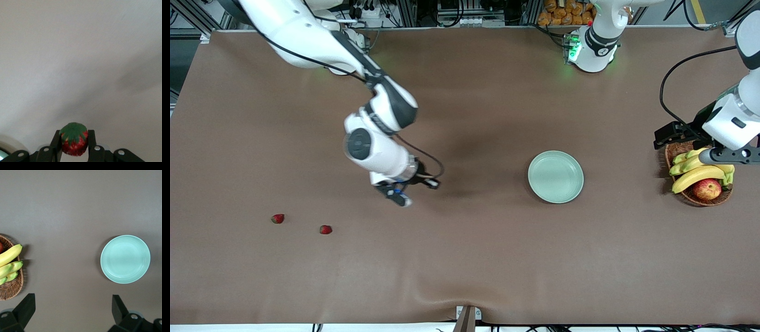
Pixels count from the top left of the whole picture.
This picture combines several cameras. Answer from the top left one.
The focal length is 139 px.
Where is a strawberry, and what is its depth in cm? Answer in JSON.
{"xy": [74, 138], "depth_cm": 13.7}
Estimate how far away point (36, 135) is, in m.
0.331
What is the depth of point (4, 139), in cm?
36.6
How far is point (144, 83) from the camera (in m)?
0.228
